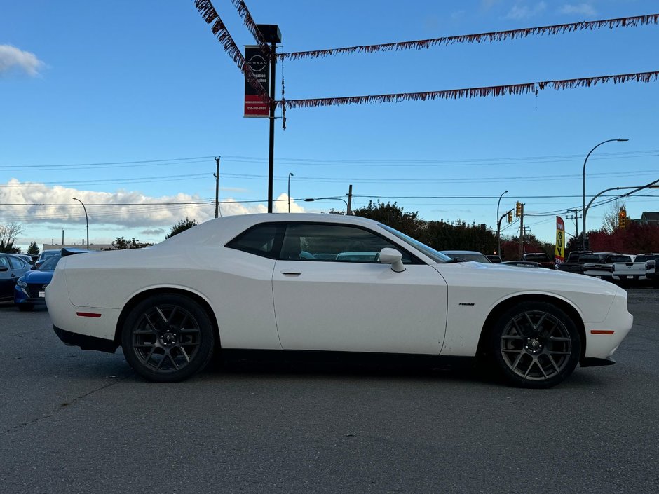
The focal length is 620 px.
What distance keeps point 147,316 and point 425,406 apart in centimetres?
246

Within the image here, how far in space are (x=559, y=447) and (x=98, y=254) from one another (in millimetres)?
4101

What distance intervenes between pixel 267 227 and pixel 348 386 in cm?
156

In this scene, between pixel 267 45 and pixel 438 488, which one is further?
pixel 267 45

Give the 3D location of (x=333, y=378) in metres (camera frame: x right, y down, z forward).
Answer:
(0.03, 1.18, 5.53)

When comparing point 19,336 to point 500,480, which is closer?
point 500,480

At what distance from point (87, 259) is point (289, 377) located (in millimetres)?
2091

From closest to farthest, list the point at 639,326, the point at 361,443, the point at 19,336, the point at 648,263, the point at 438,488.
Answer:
the point at 438,488
the point at 361,443
the point at 19,336
the point at 639,326
the point at 648,263

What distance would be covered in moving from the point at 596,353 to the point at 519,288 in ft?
2.82

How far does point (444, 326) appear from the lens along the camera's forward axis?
201 inches

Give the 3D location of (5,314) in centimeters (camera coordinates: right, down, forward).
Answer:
(-691, 144, 1313)

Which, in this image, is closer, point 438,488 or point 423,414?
point 438,488

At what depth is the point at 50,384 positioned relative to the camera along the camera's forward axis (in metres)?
5.31

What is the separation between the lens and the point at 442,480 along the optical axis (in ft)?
10.1

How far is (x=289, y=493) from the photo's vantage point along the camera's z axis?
2908mm

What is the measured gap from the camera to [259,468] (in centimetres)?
324

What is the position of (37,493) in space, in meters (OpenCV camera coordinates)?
(-1.36, 1.15, 2.88)

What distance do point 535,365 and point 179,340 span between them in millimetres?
3034

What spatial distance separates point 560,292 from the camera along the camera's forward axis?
5.14 m

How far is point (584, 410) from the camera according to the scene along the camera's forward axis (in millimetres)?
4488

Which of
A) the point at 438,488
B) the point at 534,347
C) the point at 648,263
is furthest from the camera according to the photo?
the point at 648,263

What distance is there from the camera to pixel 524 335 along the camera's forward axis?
5145 mm

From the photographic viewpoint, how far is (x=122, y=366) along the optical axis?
245 inches
